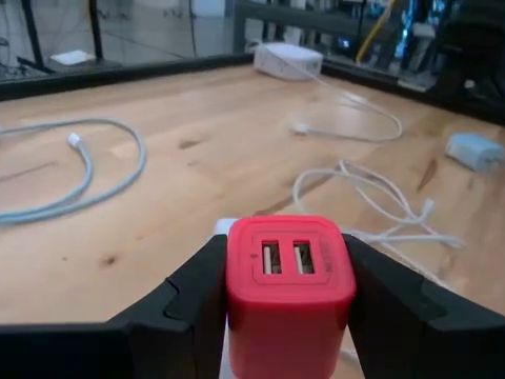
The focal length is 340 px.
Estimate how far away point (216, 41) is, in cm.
420.8
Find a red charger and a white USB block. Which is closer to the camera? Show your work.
Red charger: pixel (290, 280), depth ≈ 8.2 cm
White USB block: pixel (476, 152), depth ≈ 37.1 cm
Comparison: 8.2 < 37.1
Answer: red charger
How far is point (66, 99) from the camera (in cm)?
43.1
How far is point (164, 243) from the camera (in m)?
0.23
